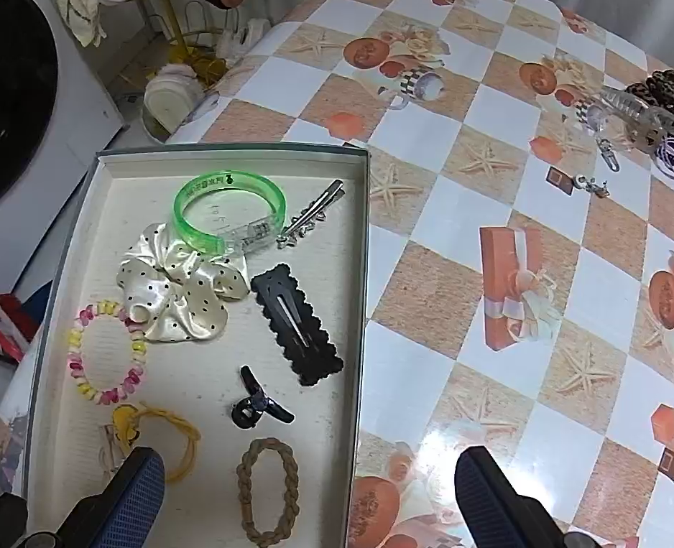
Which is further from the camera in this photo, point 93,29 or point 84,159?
point 84,159

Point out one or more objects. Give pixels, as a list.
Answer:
- braided brown hair tie (268, 491)
- yellow hair tie (177, 430)

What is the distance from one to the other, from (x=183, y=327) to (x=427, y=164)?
219 mm

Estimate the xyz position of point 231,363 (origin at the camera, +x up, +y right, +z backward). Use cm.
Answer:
(-5.6, -6.7, -27.0)

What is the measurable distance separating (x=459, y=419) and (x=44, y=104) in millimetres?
968

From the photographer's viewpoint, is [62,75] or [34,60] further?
[62,75]

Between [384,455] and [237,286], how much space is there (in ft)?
0.46

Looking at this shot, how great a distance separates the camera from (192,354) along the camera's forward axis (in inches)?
10.68

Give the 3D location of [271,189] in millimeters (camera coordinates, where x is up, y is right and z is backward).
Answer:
(58, -44, -299)

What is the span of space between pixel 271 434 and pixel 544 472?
7.15 inches

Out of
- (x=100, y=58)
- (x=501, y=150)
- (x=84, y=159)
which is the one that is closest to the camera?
(x=501, y=150)

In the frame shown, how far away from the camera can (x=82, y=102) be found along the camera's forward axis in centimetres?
86.0

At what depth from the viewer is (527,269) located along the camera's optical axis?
305 mm

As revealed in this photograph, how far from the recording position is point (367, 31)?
1.332 ft

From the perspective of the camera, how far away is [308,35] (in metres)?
0.40

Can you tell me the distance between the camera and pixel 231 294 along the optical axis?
273mm

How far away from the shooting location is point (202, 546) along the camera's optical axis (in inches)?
8.88

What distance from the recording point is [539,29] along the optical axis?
0.43 metres
